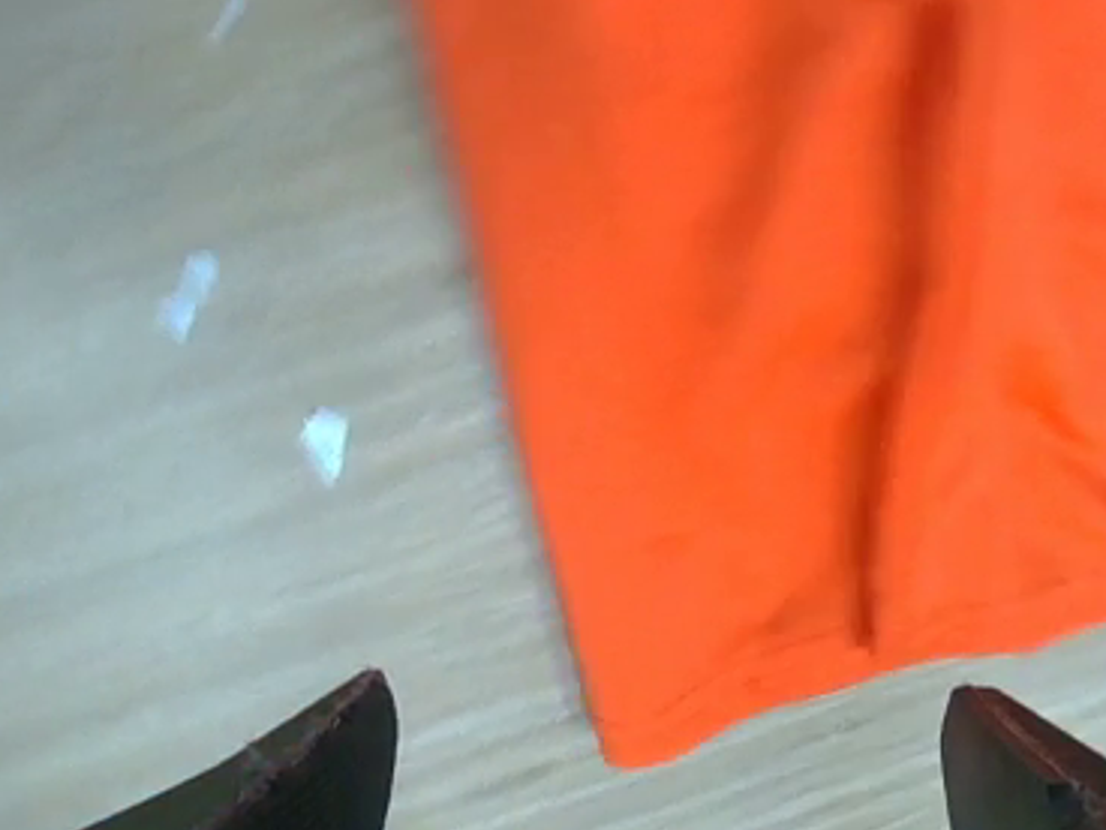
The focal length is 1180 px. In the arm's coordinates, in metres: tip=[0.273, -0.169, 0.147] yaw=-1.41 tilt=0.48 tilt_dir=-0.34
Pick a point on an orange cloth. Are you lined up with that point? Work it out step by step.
Orange cloth: pixel (885, 145)
Where the gripper would land: (537, 383)
Gap right in the image ≈ 0.079 m
Gap up in the image ≈ 0.049 m
Image right, in the arm's axes = (cos(yaw), sin(yaw)) = (cos(-1.41), sin(-1.41)) = (0.160, -0.987)
Image up, in the arm's axes = (-sin(yaw), cos(yaw)) = (0.987, 0.160)
Move = gap right × image right + gap up × image up = 0.079 × (0.160, -0.987) + 0.049 × (0.987, 0.160) = (0.061, -0.070) m
Goal = tip + move = (0.273, -0.169) + (0.061, -0.070) = (0.334, -0.239) m
Length of the move = √(0.061² + (-0.070)²) = 0.093 m
Lined up (within 0.02 m)? 0.093 ≥ 0.02, so no
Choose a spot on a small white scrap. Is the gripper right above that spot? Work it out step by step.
Small white scrap: pixel (323, 437)
Where the gripper would land: (537, 383)
Gap right in the image ≈ -0.048 m
Gap up in the image ≈ -0.011 m
Image right, in the arm's axes = (cos(yaw), sin(yaw)) = (cos(-1.41), sin(-1.41)) = (0.160, -0.987)
Image up, in the arm's axes = (-sin(yaw), cos(yaw)) = (0.987, 0.160)
Move = gap right × image right + gap up × image up = -0.048 × (0.160, -0.987) + (-0.011) × (0.987, 0.160) = (-0.019, 0.046) m
Goal = tip + move = (0.273, -0.169) + (-0.019, 0.046) = (0.254, -0.123) m
Length of the move = √((-0.019)² + 0.046²) = 0.050 m
Lined up (within 0.02 m)? 0.050 ≥ 0.02, so no
